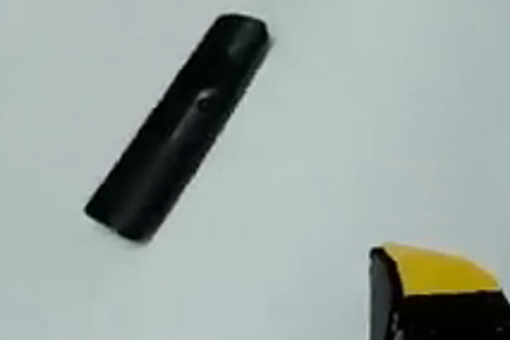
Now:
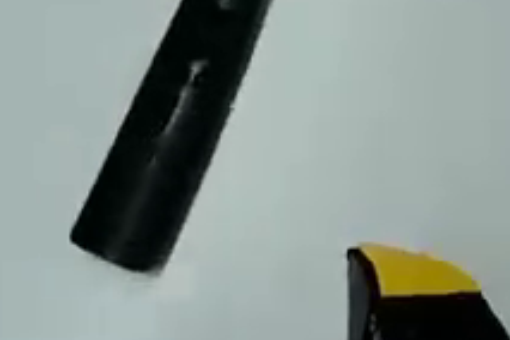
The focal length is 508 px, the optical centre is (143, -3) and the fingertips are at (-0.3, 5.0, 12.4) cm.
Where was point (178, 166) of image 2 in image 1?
[177, 165]
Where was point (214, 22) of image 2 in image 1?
[220, 65]
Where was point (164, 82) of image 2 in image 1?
[176, 101]
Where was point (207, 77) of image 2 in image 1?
[209, 103]
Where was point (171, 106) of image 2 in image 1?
[178, 119]
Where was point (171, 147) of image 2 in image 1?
[174, 149]
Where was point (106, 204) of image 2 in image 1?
[117, 186]
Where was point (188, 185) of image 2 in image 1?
[182, 181]
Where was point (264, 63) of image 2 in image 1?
[255, 99]
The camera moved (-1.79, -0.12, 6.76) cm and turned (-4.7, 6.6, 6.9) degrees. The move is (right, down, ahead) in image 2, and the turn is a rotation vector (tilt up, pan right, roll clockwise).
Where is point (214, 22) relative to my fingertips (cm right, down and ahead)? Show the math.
Same point in image 1: (220, 65)
Lens distortion: small
Without the rotation = (220, 65) rotated by (4.7, -6.6, -6.9) degrees = (166, 16)
Disparity in x = 166 - 214 = -48 px
Pixels from centre = 166 - 143 = 23 px
Depth = (focal length * move right - pixels from centre * move ahead) / disparity = (508 * (-1.79) - 23 * 6.76) / (-48) = (-909.32 - 155.48) / (-48) = -1064.8 / (-48) = 22.2 cm
Right of the camera = (x - centre x) * depth / focal length = (214 - 143) * 22.2 / 508 = 3.1 cm
Down from the camera = (y - centre y) * depth / focal length = (22 - (-3)) * 22.2 / 508 = 1.1 cm
From the fingertips = (right, down, depth) - fingertips = (3.1, 1.1, 22.2) - (-0.3, 5.0, 12.4) = (3.4, -3.9, 9.8) cm
Would closing now pinch that exact spot? no
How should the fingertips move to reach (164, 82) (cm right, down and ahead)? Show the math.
Same point in image 1: (176, 101)
Lens distortion: small
Without the rotation = (176, 101) rotated by (4.7, -6.6, -6.9) degrees = (127, 57)
Disparity in x = 127 - 164 = -37 px
Pixels from centre = 127 - 143 = -16 px
Depth = (focal length * move right - pixels from centre * move ahead) / disparity = (508 * (-1.79) - (-16) * 6.76) / (-37) = (-909.32 - (-108.16)) / (-37) = -801.16 / (-37) = 21.7 cm
Right of the camera = (x - centre x) * depth / focal length = (164 - 143) * 21.7 / 508 = 0.9 cm
Down from the camera = (y - centre y) * depth / focal length = (82 - (-3)) * 21.7 / 508 = 3.6 cm
From the fingertips = (right, down, depth) - fingertips = (0.9, 3.6, 21.7) - (-0.3, 5.0, 12.4) = (1.2, -1.4, 9.3) cm
Would closing now pinch that exact spot? no
